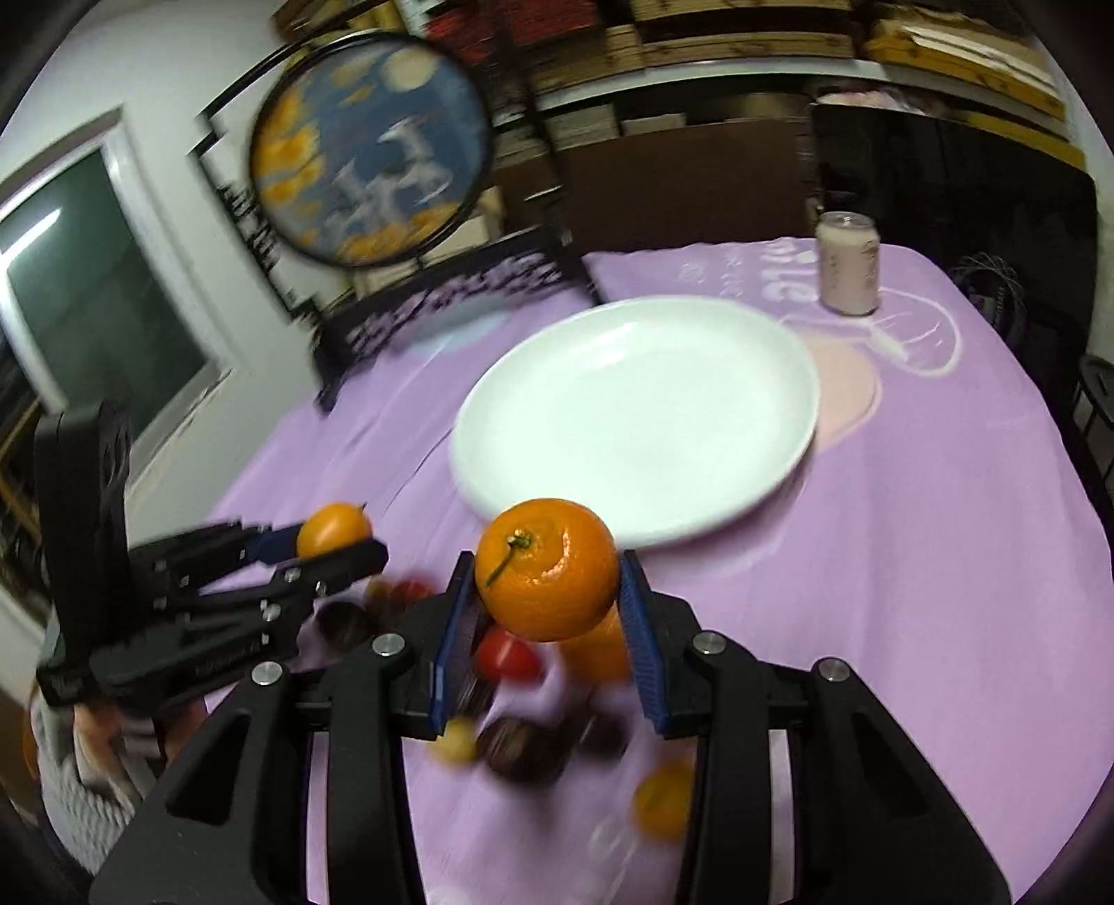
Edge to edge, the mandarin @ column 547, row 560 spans 3.8cm.
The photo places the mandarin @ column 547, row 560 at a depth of 10.6cm.
